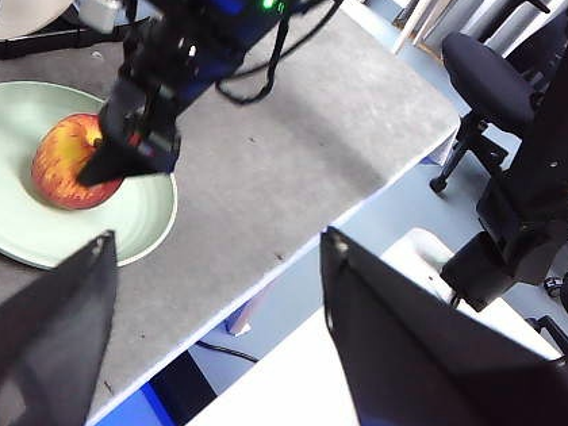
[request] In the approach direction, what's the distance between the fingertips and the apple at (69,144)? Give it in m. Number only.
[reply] 0.306
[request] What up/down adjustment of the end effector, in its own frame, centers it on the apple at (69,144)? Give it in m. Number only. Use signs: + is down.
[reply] 0.100
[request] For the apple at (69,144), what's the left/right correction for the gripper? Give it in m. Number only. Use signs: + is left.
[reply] 0.111
